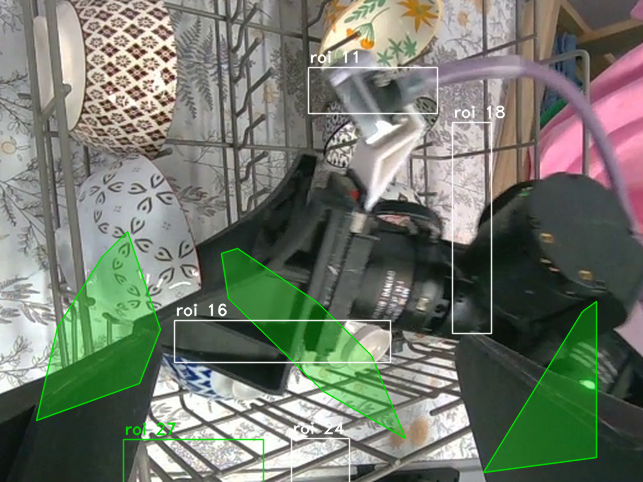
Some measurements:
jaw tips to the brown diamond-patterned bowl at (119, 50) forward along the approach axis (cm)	20.1
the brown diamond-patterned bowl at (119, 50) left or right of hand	left
